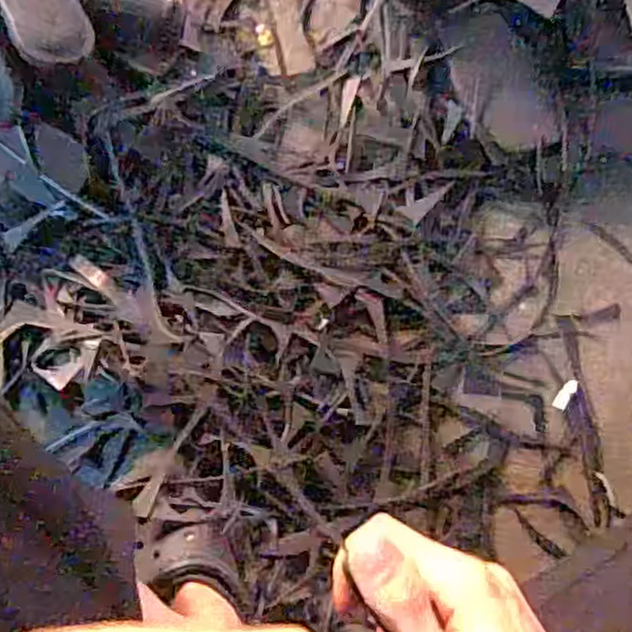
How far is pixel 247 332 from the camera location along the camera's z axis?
25.55 inches

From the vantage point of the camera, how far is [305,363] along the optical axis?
0.658 meters

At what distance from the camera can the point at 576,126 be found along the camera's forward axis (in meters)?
0.733

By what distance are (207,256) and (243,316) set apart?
6.7 cm

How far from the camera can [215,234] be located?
669 millimetres

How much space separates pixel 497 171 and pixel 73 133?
412 millimetres

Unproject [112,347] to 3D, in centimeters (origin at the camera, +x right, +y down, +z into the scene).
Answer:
(-17.9, 2.8, 61.4)

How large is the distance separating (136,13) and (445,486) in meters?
0.545

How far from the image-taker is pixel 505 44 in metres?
0.704

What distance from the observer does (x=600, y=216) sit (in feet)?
2.457

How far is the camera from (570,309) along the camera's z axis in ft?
2.369

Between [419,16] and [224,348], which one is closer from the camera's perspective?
[224,348]

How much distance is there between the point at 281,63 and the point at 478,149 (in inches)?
8.67

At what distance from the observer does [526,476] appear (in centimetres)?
68.1

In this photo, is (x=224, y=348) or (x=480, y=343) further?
(x=480, y=343)

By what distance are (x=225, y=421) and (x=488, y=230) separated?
1.069ft

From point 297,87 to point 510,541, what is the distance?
494 mm

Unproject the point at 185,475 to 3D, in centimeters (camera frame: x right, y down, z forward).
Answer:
(-11.1, 13.5, 59.3)

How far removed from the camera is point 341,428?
0.653 metres

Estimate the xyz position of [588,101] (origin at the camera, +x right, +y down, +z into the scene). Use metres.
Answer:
(0.283, -0.222, 0.737)

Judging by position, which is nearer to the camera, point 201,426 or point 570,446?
point 201,426
